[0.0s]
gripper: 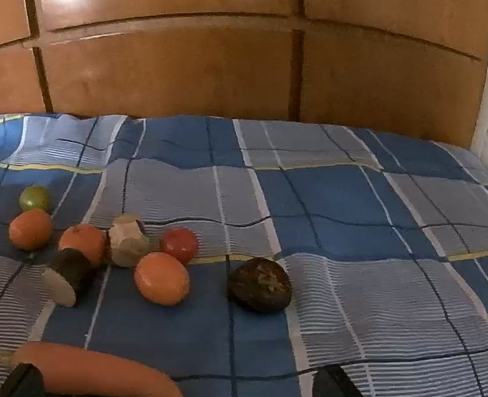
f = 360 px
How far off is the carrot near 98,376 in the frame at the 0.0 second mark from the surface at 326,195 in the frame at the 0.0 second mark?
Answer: Estimated: 278 millimeters.
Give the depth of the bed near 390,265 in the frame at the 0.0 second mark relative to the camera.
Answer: The camera is 286 millimeters from the bed near 390,265 in the frame at the 0.0 second mark.
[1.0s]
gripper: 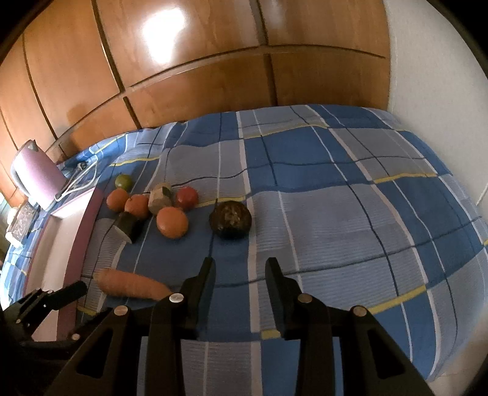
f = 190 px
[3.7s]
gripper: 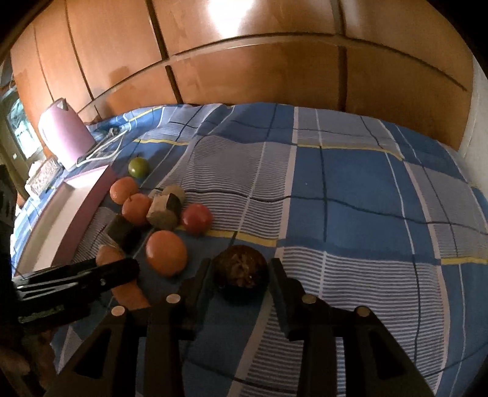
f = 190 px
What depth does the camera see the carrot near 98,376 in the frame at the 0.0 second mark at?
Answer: It's about 158 millimeters away.
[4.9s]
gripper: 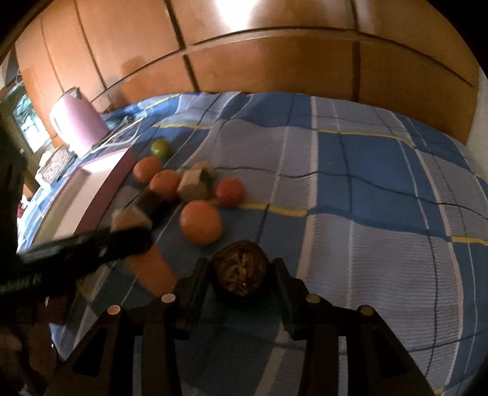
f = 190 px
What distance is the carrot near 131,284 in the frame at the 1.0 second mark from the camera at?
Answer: I'd estimate 148 millimeters.
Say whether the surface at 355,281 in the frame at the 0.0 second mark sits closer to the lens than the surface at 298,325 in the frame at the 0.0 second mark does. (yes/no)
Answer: no
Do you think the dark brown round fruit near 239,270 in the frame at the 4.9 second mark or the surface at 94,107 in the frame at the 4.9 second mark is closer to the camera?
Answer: It's the dark brown round fruit near 239,270 in the frame at the 4.9 second mark.
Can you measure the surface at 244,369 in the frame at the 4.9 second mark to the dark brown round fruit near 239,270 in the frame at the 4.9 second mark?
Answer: Estimated: 68 millimeters.
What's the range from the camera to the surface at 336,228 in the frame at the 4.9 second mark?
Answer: Estimated at 138 millimeters.
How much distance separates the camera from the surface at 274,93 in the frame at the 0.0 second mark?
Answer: Close to 552 millimeters.
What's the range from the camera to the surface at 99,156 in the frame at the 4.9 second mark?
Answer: Maybe 377 millimeters.
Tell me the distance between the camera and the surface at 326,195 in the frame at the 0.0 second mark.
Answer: 364 millimeters from the camera.
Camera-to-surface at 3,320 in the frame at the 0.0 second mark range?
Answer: I'd estimate 198 millimeters.
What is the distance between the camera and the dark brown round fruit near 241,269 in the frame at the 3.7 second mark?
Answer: Approximately 116 millimeters.
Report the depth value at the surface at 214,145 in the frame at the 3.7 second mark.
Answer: Somewhere near 249 millimeters.
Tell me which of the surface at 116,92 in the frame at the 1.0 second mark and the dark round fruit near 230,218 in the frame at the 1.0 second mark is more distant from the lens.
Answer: The surface at 116,92 in the frame at the 1.0 second mark, I'd say.
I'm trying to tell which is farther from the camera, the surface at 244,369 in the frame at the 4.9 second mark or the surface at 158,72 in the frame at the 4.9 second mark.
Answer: That would be the surface at 158,72 in the frame at the 4.9 second mark.
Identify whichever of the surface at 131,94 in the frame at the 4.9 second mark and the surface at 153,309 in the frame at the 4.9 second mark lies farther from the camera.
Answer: The surface at 131,94 in the frame at the 4.9 second mark is farther.
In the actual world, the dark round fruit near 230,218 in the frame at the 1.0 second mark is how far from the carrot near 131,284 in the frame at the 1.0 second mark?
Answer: Looks like 118 millimeters.
